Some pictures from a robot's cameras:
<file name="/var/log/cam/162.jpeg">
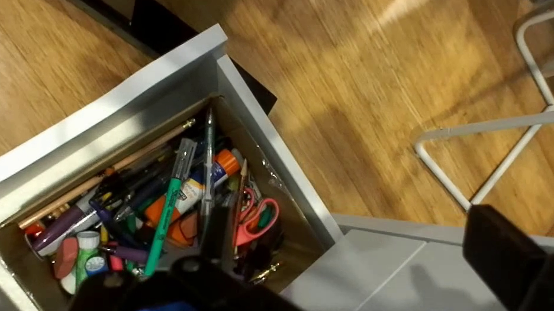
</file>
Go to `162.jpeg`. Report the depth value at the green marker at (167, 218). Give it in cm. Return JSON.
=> {"answer_cm": 40.0}
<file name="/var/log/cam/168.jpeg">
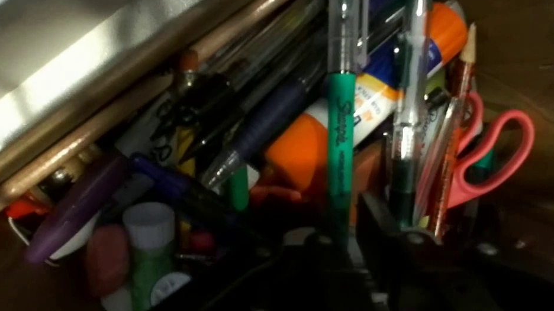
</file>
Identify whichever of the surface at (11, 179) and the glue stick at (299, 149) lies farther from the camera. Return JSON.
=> {"answer": "glue stick at (299, 149)"}
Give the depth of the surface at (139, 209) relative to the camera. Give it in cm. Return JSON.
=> {"answer_cm": 16.8}
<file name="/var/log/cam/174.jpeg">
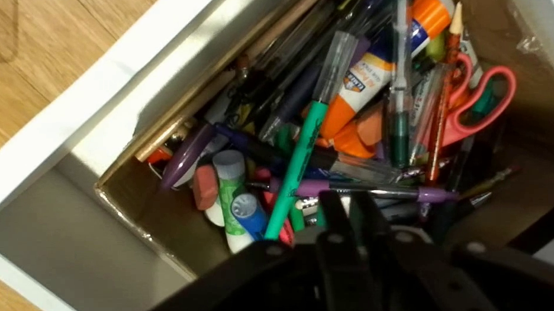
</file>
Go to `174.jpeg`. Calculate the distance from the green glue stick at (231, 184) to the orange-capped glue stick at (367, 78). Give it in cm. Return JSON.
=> {"answer_cm": 10.6}
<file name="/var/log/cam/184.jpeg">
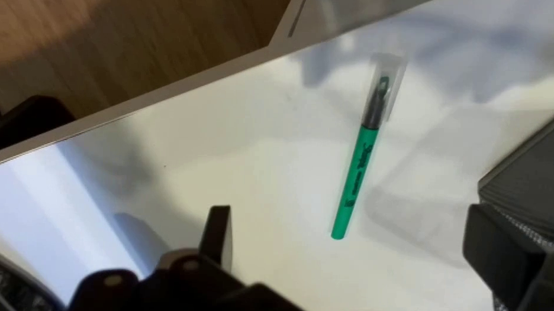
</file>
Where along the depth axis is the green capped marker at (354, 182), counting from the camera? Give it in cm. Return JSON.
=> {"answer_cm": 27.4}
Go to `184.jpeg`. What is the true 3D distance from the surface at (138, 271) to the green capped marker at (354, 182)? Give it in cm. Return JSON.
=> {"answer_cm": 21.7}
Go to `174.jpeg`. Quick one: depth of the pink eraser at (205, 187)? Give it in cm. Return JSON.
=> {"answer_cm": 26.8}
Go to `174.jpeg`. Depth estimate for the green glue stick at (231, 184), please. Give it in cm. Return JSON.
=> {"answer_cm": 27.3}
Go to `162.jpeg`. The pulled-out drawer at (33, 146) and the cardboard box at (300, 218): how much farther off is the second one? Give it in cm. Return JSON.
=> {"answer_cm": 9.8}
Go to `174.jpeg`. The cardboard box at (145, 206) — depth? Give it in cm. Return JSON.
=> {"answer_cm": 25.5}
